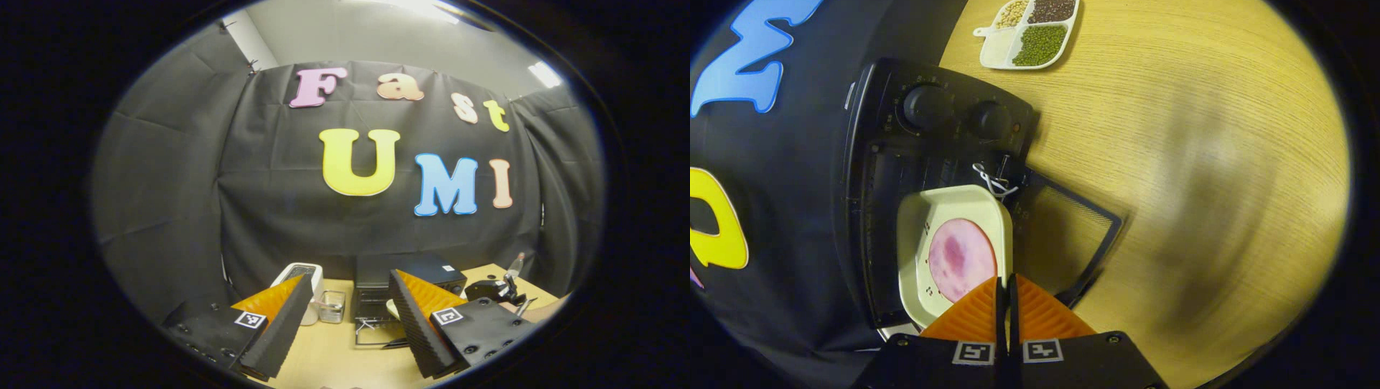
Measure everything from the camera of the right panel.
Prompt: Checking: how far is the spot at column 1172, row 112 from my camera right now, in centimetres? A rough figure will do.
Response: about 18cm

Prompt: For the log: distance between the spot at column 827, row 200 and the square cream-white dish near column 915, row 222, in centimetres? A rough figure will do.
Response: about 33cm

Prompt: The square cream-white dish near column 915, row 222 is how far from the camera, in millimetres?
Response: about 211mm

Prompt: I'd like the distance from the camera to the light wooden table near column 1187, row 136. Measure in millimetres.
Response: about 170mm

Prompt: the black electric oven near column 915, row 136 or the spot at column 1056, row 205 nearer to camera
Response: the black electric oven near column 915, row 136

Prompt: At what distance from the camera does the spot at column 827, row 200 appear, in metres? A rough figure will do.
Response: about 0.34m

